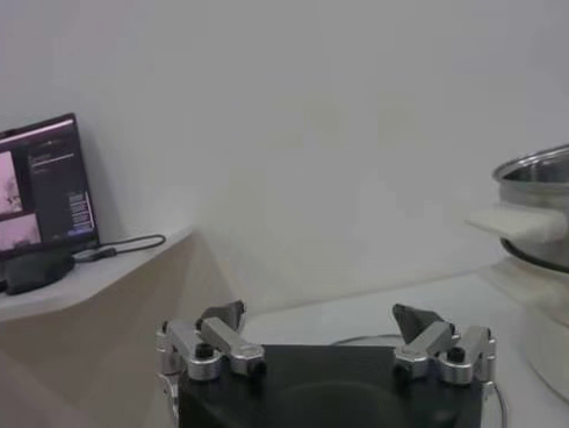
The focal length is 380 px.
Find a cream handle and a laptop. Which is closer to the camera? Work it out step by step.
Cream handle: pixel (520, 223), depth ≈ 31.1 cm
Laptop: pixel (13, 205), depth ≈ 76.6 cm
Compare the depths: 31.1 < 76.6
Closer: cream handle
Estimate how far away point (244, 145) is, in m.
0.721
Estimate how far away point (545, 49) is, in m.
0.629
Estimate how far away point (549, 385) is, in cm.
37.1
